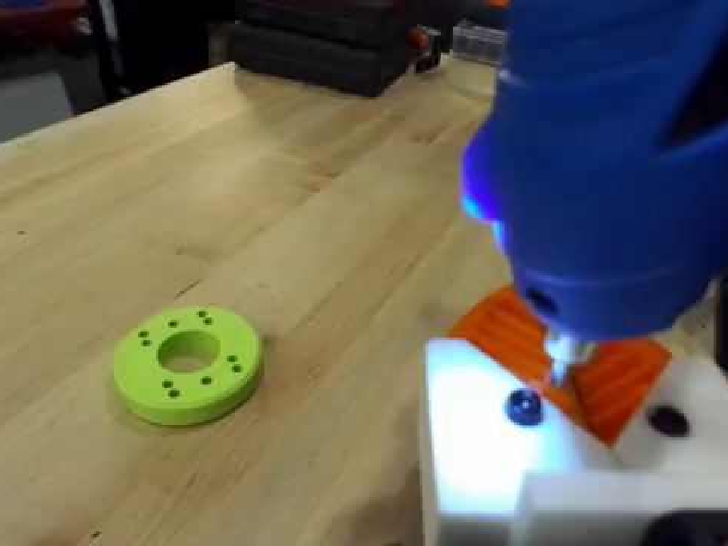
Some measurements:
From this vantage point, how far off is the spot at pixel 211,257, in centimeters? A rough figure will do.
It's 47 cm away.
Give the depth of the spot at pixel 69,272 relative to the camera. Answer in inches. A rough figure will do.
17 in, roughly.
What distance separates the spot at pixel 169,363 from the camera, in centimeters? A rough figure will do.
It's roughly 37 cm from the lens.
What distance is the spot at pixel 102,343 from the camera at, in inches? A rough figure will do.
Close to 15 in.
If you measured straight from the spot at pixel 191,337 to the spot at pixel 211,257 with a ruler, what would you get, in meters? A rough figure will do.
My estimate is 0.11 m.
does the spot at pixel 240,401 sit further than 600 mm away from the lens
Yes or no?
no
